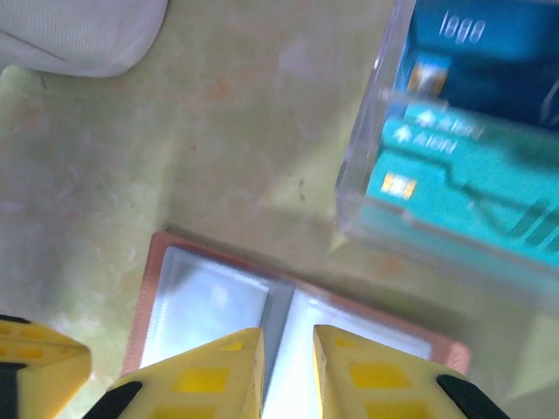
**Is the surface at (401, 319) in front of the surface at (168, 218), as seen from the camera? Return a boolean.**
True

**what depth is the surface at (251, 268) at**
Approximately 16.9 cm

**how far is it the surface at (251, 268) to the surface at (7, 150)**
Approximately 19.7 cm

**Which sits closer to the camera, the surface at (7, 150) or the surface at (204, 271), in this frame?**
The surface at (204, 271)

